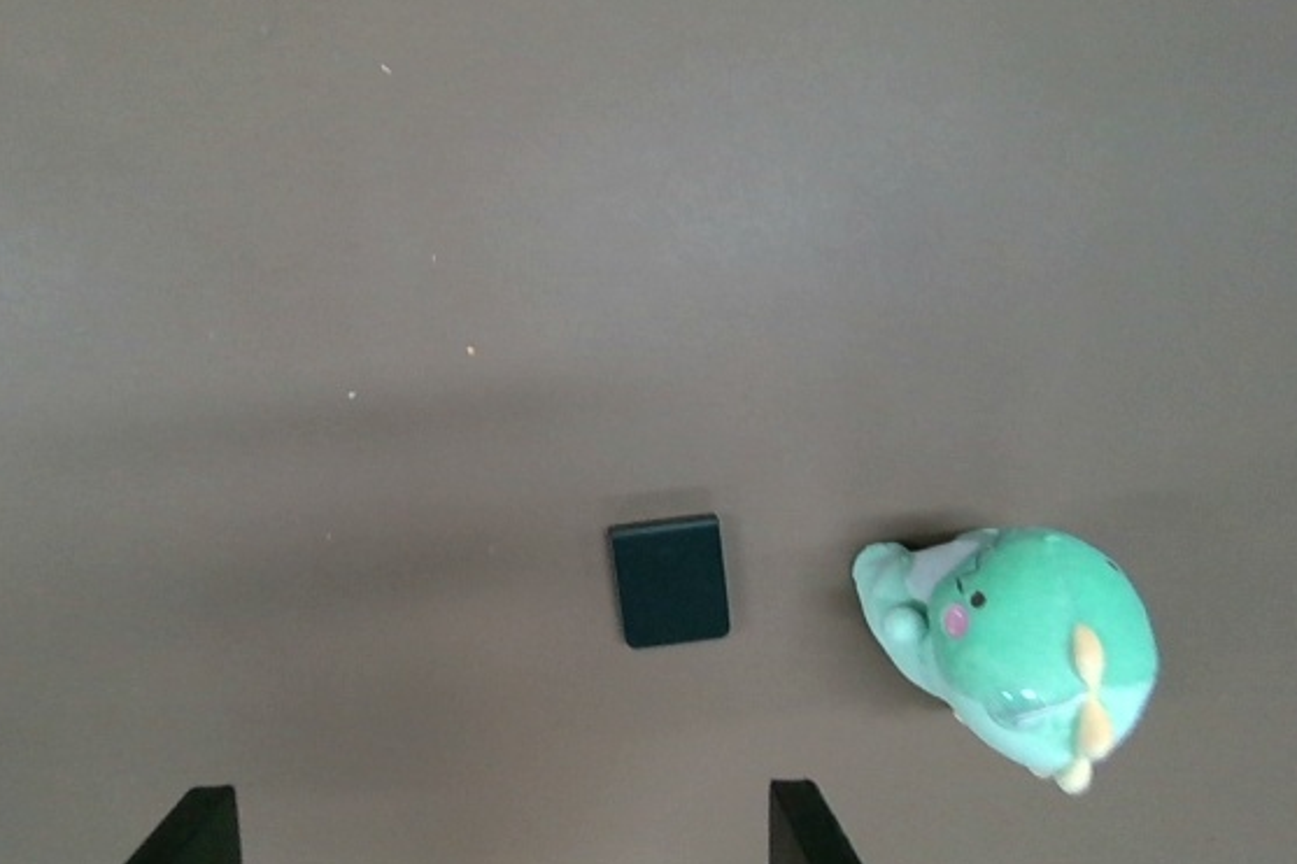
The breadth of the plush toy is about 14.2 cm.
